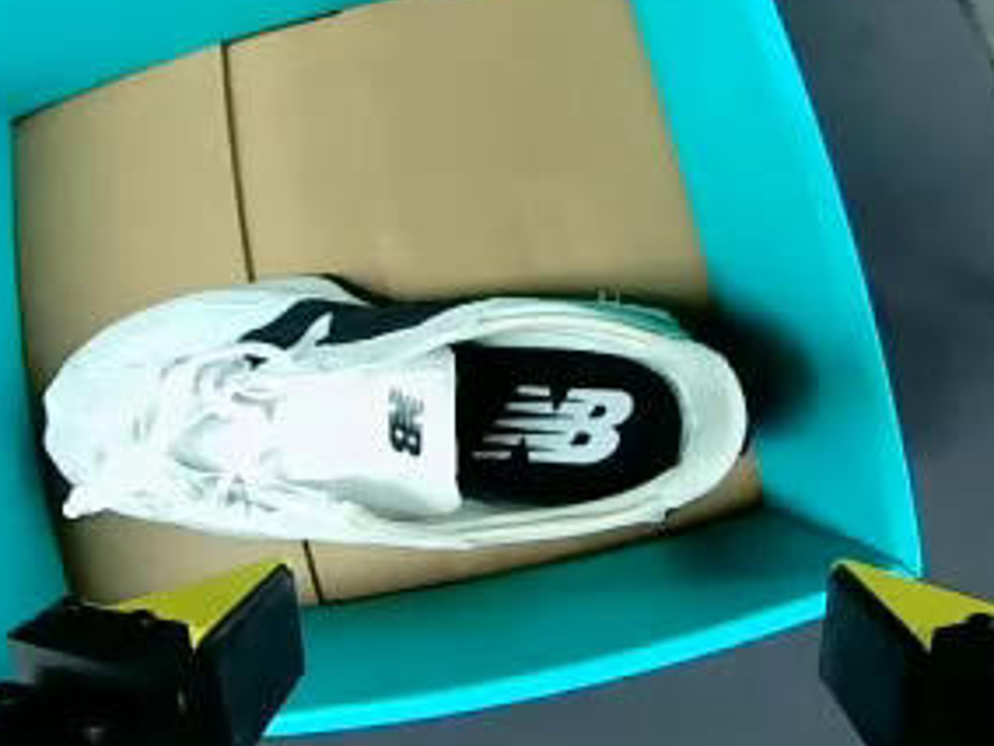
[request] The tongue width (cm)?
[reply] 4 cm.
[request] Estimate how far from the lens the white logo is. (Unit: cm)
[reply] 28 cm.
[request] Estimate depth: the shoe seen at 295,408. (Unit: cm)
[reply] 23 cm.
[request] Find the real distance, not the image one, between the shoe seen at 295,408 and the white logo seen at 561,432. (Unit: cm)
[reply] 10 cm.
